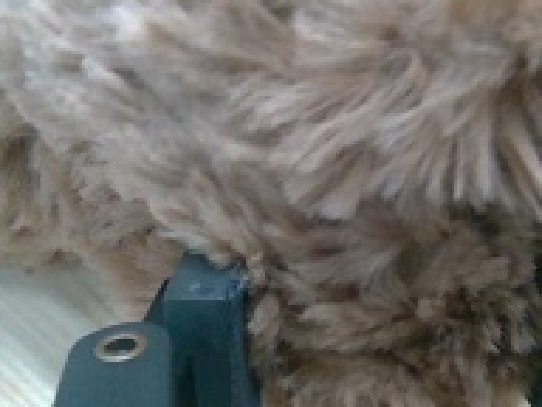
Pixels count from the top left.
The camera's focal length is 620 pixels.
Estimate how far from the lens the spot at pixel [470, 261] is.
2.9 inches
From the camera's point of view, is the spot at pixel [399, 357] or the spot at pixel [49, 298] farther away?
the spot at pixel [49, 298]
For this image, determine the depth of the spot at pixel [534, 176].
2.6 inches
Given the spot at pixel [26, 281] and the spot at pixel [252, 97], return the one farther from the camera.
the spot at pixel [26, 281]
